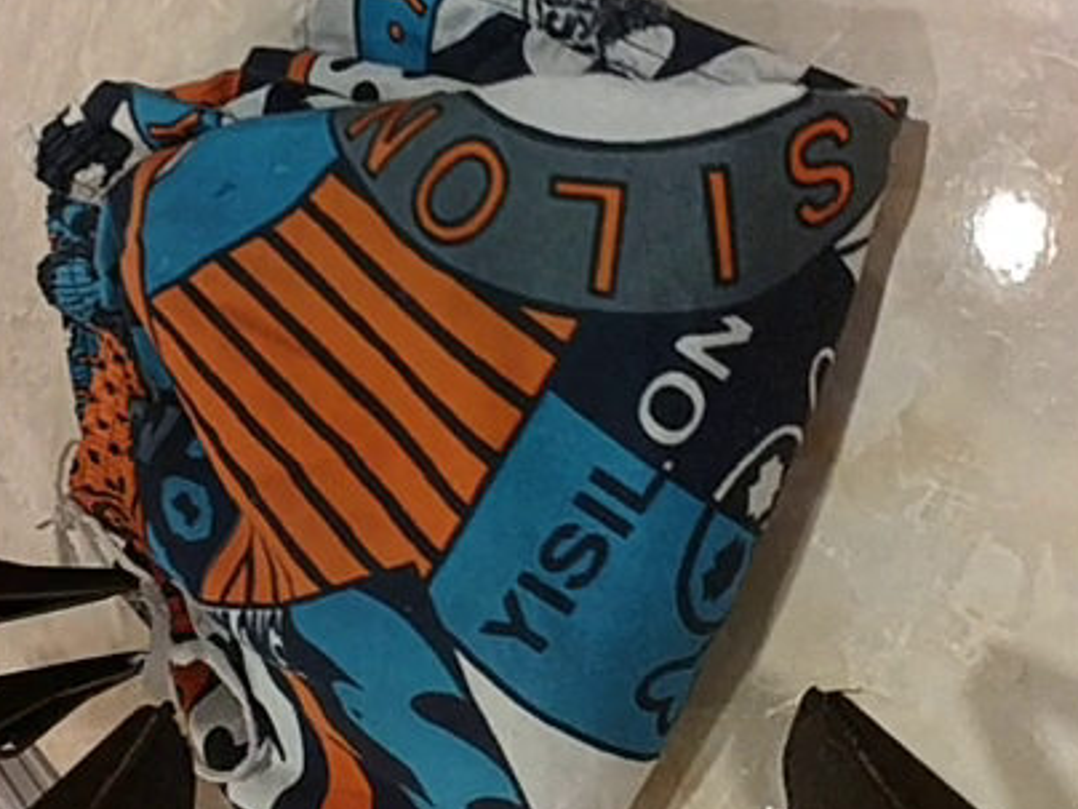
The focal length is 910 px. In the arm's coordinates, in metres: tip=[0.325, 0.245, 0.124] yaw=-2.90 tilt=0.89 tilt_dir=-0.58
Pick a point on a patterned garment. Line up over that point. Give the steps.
Patterned garment: pixel (454, 297)
Going straight down, the gripper lands at: (827, 594)
Gap right in the picture ≈ -0.045 m
Gap up in the picture ≈ 0.063 m
Picture right, in the arm's axes = (cos(yaw), sin(yaw)) = (cos(-2.90), sin(-2.90)) = (-0.971, -0.239)
Picture up, in the arm's axes = (-sin(yaw), cos(yaw)) = (0.239, -0.971)
Move = gap right · picture right + gap up · picture up = -0.045 · (-0.971, -0.239) + 0.063 · (0.239, -0.971) = (0.059, -0.050) m
New position = tip + move = (0.325, 0.245) + (0.059, -0.050) = (0.384, 0.195) m
Length of the move = √(0.059² + (-0.050)²) = 0.077 m
Already lined up (within 0.02 m)? 0.077 ≥ 0.02, so no
